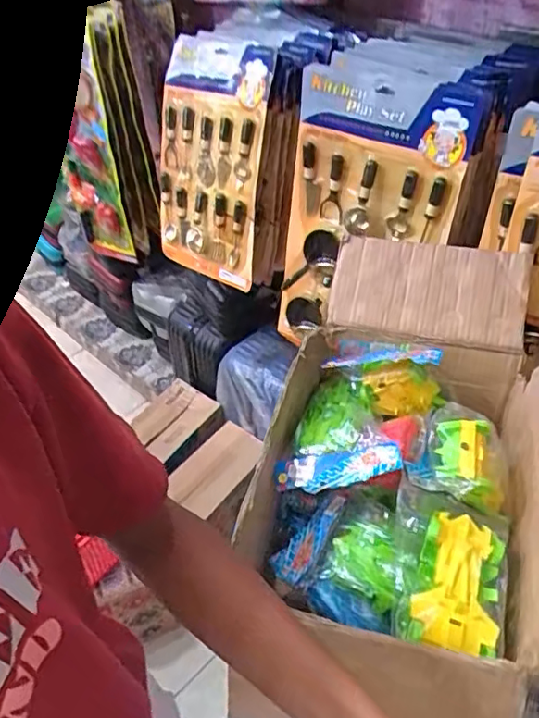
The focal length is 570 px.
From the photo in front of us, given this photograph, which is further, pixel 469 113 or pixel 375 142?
pixel 375 142

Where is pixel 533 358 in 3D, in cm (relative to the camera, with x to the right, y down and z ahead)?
(41.6, -0.1, 90.3)

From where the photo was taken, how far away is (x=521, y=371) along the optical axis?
0.770m

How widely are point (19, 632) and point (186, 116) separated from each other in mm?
1022

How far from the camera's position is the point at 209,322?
4.820 ft

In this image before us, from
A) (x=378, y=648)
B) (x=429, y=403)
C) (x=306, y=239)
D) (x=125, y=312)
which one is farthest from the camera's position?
(x=125, y=312)

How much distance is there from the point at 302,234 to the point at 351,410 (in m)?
0.365

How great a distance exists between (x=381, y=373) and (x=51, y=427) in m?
0.546

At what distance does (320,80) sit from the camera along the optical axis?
90.6 cm

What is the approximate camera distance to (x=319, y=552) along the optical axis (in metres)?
0.697

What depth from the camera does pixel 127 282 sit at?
1847 mm

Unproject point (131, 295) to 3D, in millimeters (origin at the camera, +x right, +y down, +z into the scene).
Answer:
(-429, -198, 1792)

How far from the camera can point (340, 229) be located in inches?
37.58

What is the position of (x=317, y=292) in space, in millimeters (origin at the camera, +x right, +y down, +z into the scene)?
(85, -118, 1020)

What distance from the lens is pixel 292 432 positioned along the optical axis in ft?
2.416

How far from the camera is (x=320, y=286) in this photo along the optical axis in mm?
1011

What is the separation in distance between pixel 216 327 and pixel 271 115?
1.947 ft

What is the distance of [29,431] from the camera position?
0.291m

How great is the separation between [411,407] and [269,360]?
2.044 feet

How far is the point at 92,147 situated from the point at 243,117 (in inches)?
22.39

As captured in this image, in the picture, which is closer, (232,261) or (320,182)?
(320,182)

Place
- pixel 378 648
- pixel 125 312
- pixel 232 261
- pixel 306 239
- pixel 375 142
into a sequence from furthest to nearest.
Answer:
pixel 125 312 > pixel 232 261 > pixel 306 239 > pixel 375 142 > pixel 378 648

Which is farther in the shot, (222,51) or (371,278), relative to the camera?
(222,51)
